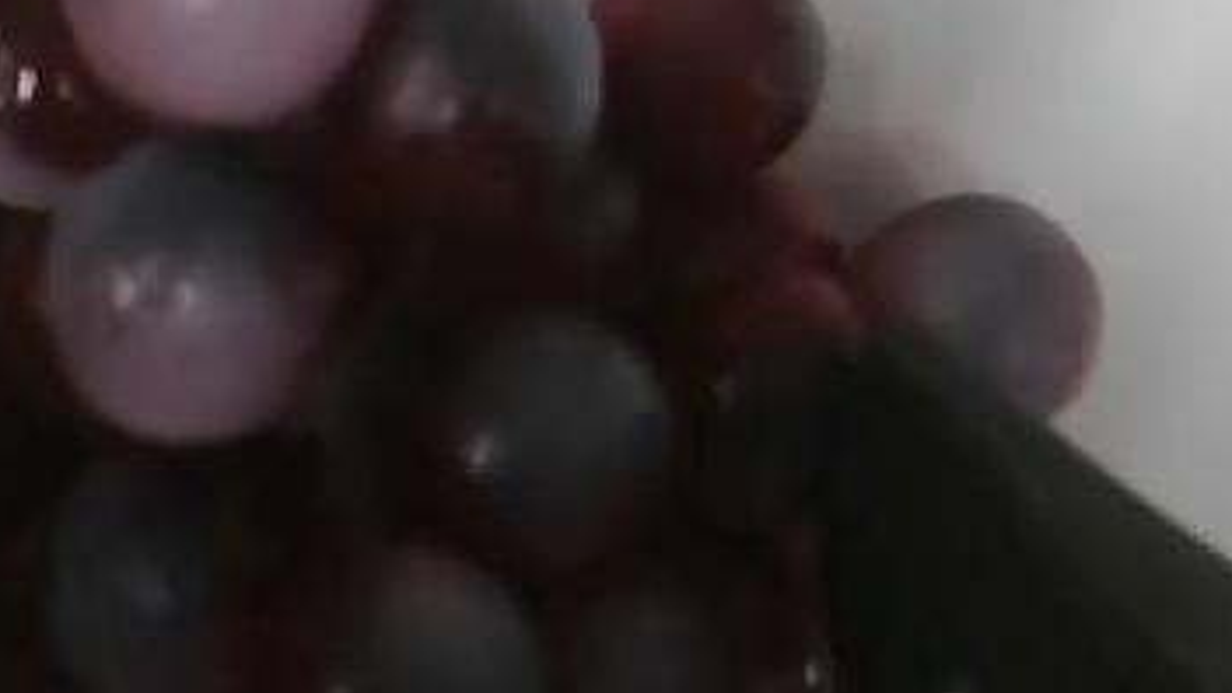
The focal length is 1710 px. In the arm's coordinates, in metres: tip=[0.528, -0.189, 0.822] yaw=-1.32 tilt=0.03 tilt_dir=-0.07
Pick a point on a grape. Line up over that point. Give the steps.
Grape: at (194, 302)
Going straight down, the gripper lands at: (400, 485)
Gap right in the image ~ -0.012 m
Gap up in the image ~ 0.025 m
Image right, in the arm's axes = (cos(yaw), sin(yaw)) = (cos(-1.32), sin(-1.32)) = (0.248, -0.969)
Image up, in the arm's axes = (-sin(yaw), cos(yaw)) = (0.969, 0.248)
Move = gap right * image right + gap up * image up = -0.012 * (0.248, -0.969) + 0.025 * (0.969, 0.248) = (0.021, 0.018) m
Target = tip + move = (0.528, -0.189) + (0.021, 0.018) = (0.549, -0.171) m
Length of the move = sqrt(0.021**2 + 0.018**2) = 0.028 m
Already lined up (within 0.02 m)? 0.028 >= 0.02, so no
